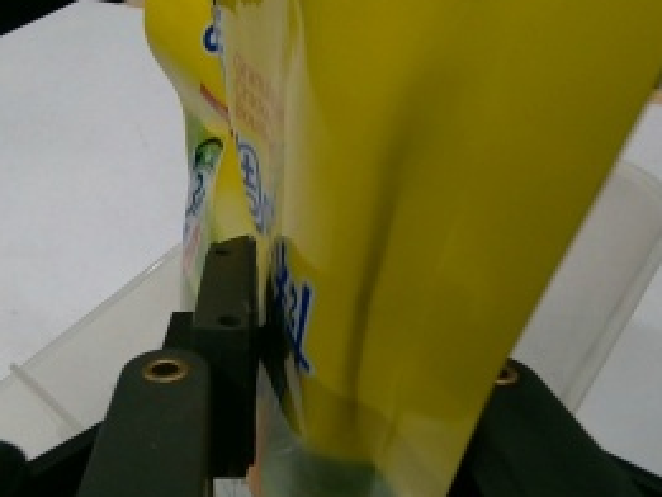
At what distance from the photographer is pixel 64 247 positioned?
0.292m

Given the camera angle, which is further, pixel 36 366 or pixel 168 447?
pixel 36 366

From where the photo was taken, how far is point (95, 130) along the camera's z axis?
0.388 m

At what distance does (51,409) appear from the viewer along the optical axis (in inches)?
8.46

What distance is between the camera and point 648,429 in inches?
8.01

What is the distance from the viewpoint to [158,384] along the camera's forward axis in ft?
0.223

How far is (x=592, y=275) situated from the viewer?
0.177 metres

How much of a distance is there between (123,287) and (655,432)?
0.226 metres

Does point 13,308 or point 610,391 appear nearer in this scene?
point 610,391

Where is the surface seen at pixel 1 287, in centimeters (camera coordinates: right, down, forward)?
(-17.5, 2.1, 27.1)

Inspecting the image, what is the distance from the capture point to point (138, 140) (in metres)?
0.370

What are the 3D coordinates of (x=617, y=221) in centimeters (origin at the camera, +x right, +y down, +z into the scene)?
(7.9, -0.7, 16.7)

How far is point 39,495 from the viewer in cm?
6.0

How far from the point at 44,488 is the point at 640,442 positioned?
19.9 cm

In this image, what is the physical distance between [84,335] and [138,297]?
31 millimetres

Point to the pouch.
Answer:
[424, 216]

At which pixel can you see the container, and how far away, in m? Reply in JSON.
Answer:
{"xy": [82, 353], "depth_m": 0.235}

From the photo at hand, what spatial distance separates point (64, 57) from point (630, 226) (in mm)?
501

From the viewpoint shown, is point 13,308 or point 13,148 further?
point 13,148
